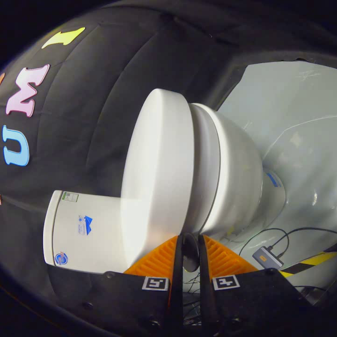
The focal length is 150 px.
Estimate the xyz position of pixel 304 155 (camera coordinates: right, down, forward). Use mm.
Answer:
(376, -48, 304)

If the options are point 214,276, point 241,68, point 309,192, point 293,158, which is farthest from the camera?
point 241,68

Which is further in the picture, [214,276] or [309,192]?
[309,192]

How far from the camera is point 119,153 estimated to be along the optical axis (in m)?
0.890

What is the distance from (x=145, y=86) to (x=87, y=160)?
1.934 ft

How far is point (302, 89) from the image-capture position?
30.3cm

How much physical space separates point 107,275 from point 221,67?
1.013m

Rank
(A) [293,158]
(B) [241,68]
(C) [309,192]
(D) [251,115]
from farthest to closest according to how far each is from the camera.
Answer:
(B) [241,68]
(D) [251,115]
(A) [293,158]
(C) [309,192]

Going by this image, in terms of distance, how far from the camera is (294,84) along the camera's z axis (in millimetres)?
335

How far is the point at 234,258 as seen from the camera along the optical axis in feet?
0.280

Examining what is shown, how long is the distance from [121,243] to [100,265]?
0.371 feet

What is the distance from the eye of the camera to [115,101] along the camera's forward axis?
2.225ft

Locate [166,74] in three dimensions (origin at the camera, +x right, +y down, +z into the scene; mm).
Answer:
(-32, -547, 643)

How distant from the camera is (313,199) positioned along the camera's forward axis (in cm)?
25.0

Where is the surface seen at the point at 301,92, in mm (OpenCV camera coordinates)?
(445, -322, 313)

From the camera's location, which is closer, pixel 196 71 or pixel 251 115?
pixel 251 115

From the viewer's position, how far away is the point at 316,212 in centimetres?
22.7

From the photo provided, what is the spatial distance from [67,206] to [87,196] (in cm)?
9.7

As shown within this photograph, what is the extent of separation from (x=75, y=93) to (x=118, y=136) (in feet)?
1.249

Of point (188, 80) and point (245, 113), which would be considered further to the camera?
point (188, 80)

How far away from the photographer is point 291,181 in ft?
1.086

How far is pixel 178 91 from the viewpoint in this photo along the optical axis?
726mm

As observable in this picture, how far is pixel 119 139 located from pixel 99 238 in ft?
2.015
